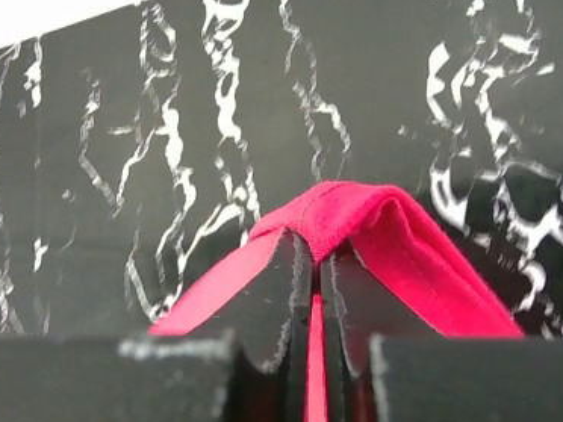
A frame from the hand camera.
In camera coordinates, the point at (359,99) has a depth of 26.3 centimetres.
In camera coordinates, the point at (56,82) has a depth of 34.7 centimetres.
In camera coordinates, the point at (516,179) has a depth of 23.0 centimetres.
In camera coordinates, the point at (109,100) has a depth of 32.8 centimetres.
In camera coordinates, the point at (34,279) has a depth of 33.7 centimetres.
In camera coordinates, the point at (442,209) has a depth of 24.2 centimetres.
